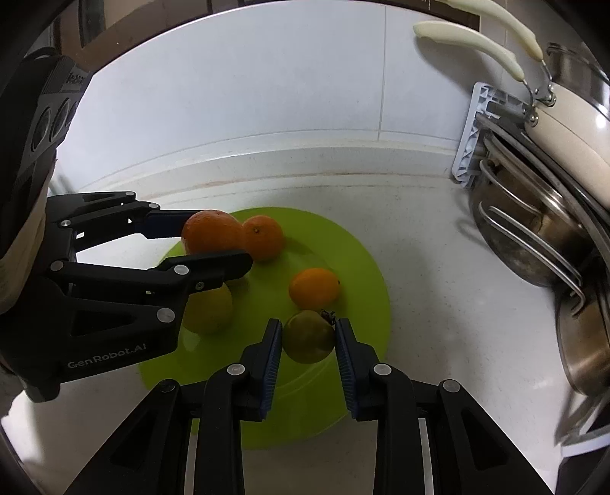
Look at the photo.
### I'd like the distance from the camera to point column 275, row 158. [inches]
~11.5 inches

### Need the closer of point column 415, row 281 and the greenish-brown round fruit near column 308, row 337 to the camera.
The greenish-brown round fruit near column 308, row 337

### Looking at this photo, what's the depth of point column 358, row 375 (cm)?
~7.3 centimeters

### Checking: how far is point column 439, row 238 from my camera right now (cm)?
~23.4 centimeters

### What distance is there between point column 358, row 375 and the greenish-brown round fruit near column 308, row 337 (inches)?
~1.5 inches

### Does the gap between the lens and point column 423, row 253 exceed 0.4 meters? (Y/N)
N

